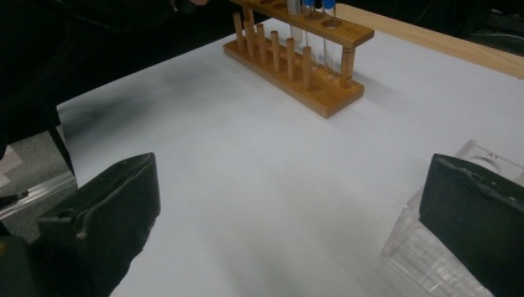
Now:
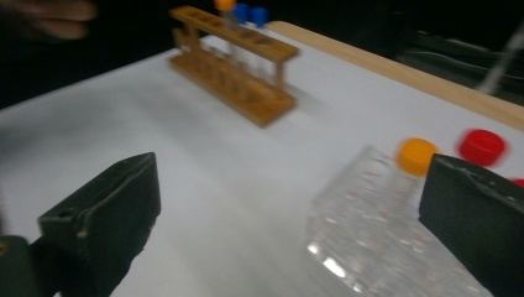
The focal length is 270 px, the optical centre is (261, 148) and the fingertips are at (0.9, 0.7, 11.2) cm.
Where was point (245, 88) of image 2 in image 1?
[308, 75]
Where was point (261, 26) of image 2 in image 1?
[331, 6]
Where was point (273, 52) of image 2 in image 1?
[344, 34]
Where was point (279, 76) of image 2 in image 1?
[348, 61]
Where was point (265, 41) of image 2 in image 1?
[333, 23]
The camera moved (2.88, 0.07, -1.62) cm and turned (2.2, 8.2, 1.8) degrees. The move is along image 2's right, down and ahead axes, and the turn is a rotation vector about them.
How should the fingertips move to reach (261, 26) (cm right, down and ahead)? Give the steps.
In image 1: (331, 6)
Lens distortion: small
Without the rotation = (331, 6) rotated by (-2.2, -8.2, -1.8) degrees = (286, 21)
Disparity in x = 286 − 261 = 25 px
Pixels from centre = 286 − 261 = 25 px
Depth = (focal length × move right − pixels from centre × move ahead) ÷ disparity = (270 × 2.88 − 25 × (-1.62)) ÷ 25 = (777.6 − (-40.5)) ÷ 25 = 818.1 ÷ 25 = 32.7 cm
Right of the camera = (x − centre x) × depth ÷ focal length = (261 − 261) × 32.7 ÷ 270 = 0.0 cm
Down from the camera = (y − centre y) × depth ÷ focal length = (26 − 148) × 32.7 ÷ 270 = -14.8 cm
Offset = (right, down, depth) − fingertips = (0.0, -14.8, 32.7) − (0.9, 0.7, 11.2) = (-0.9, -15.5, 21.5) cm
Between the fingers? no
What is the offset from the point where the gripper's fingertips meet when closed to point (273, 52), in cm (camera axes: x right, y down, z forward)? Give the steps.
In image 1: (344, 34)
Lens distortion: small
Without the rotation = (344, 34) rotated by (-2.2, -8.2, -1.8) degrees = (299, 48)
Disparity in x = 299 − 273 = 26 px
Pixels from centre = 299 − 261 = 38 px
Depth = (focal length × move right − pixels from centre × move ahead) ÷ disparity = (270 × 2.88 − 38 × (-1.62)) ÷ 26 = (777.6 − (-61.56)) ÷ 26 = 839.16 ÷ 26 = 32.3 cm
Right of the camera = (x − centre x) × depth ÷ focal length = (273 − 261) × 32.3 ÷ 270 = 1.4 cm
Down from the camera = (y − centre y) × depth ÷ focal length = (52 − 148) × 32.3 ÷ 270 = -11.5 cm
Offset = (right, down, depth) − fingertips = (1.4, -11.5, 32.3) − (0.9, 0.7, 11.2) = (0.5, -12.2, 21.1) cm
Between the fingers? no
